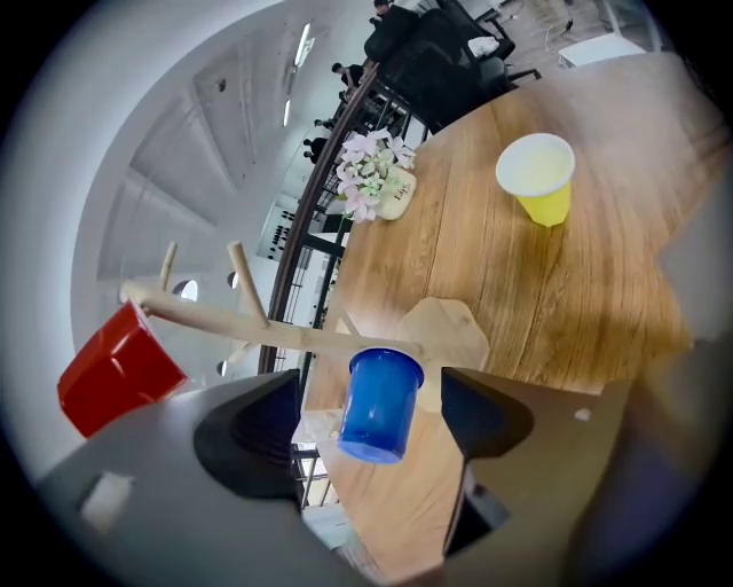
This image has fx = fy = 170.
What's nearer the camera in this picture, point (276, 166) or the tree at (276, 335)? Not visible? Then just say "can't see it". the tree at (276, 335)
